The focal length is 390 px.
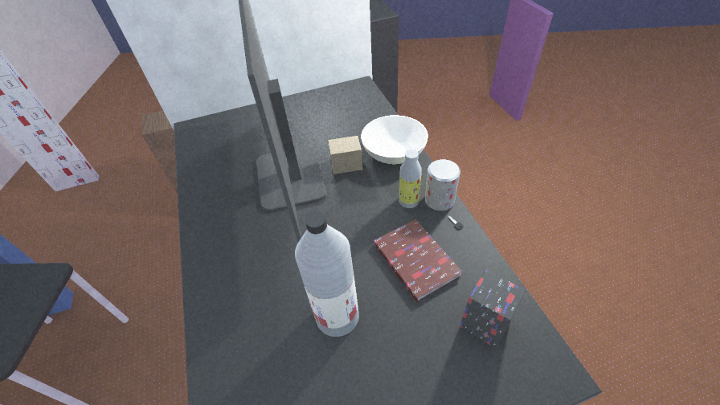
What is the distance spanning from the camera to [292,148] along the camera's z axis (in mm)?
959

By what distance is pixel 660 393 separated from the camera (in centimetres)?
149.8

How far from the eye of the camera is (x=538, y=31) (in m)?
2.228

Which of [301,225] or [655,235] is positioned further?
[655,235]

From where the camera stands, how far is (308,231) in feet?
1.835

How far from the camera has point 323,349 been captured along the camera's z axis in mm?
742

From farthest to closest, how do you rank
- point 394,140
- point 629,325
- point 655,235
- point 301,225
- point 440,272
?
point 655,235 → point 629,325 → point 394,140 → point 301,225 → point 440,272

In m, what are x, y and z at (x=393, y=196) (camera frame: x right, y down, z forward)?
(0.086, -0.016, 0.994)

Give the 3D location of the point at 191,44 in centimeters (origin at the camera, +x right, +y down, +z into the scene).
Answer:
(-48.7, -45.7, 111.7)

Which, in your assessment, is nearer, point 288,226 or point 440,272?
point 440,272

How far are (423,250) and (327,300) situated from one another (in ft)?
0.966

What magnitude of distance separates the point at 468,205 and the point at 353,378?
1638 mm

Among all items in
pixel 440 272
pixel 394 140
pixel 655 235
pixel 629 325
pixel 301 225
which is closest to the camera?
pixel 440 272

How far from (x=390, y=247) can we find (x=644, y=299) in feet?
5.081

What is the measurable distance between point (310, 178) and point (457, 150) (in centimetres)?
166.6

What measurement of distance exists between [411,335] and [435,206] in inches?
12.79

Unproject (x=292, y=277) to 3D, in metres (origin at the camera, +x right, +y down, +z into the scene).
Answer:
(-0.148, 0.166, 0.851)

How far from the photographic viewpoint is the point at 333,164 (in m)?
1.034

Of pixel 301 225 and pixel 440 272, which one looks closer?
pixel 440 272

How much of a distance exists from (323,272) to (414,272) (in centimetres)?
29.8

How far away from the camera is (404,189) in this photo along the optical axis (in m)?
0.920

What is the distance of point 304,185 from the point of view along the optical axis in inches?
40.39

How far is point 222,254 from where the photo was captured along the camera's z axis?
2.966ft
